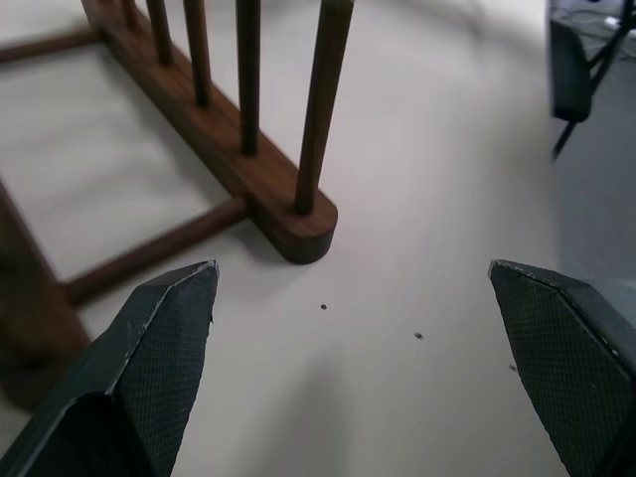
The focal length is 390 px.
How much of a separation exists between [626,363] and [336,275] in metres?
0.100

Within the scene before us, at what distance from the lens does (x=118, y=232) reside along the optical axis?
0.148 meters

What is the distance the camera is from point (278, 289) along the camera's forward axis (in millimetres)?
143

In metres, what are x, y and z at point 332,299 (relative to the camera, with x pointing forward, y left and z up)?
(0.143, -0.006, -0.022)

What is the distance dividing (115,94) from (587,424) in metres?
0.223

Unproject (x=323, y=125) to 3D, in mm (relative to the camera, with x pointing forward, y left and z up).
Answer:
(121, -2, 35)

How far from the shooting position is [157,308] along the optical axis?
69 millimetres

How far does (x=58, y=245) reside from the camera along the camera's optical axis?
0.141 m

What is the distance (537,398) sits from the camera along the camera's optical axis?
0.264ft

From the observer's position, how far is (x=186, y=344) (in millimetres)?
79

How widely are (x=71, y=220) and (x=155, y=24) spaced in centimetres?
10.3

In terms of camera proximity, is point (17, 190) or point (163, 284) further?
point (17, 190)

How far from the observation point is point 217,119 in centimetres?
17.5

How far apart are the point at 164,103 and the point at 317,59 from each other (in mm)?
109

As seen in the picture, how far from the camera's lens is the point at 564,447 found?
0.232 ft

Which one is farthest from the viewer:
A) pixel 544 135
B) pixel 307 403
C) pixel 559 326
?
pixel 544 135

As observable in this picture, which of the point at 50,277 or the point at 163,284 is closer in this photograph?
the point at 163,284

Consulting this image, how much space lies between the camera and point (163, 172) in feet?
0.560

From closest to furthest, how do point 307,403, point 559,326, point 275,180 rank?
point 559,326 < point 307,403 < point 275,180

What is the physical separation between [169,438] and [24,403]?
6.8 centimetres

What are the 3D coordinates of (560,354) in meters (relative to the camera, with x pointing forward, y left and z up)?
(0.072, -0.045, -0.021)

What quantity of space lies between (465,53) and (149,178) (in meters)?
0.226
